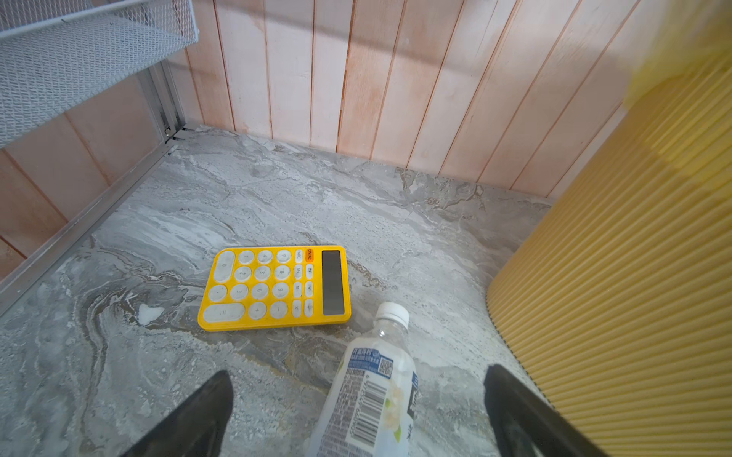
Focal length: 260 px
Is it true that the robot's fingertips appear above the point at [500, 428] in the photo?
Yes.

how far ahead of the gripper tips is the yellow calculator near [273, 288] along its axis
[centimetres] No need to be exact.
Approximately 14 cm.

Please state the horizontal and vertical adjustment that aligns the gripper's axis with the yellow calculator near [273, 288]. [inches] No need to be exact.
Move 3 in left and 3 in down.

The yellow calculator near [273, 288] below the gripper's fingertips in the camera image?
No.

